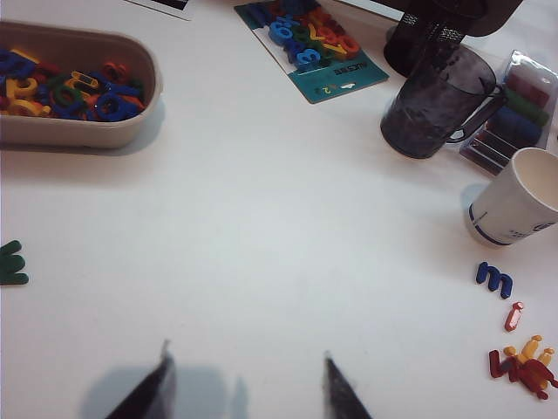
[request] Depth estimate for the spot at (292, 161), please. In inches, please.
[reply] 15.6 in
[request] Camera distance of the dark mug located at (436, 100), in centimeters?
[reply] 38.4 cm
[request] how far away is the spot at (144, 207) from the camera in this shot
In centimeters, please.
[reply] 33.0 cm
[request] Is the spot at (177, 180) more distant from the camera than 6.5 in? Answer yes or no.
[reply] Yes
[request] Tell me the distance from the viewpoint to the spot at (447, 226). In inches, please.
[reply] 15.9 in
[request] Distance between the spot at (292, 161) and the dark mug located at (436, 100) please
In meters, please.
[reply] 0.150 m
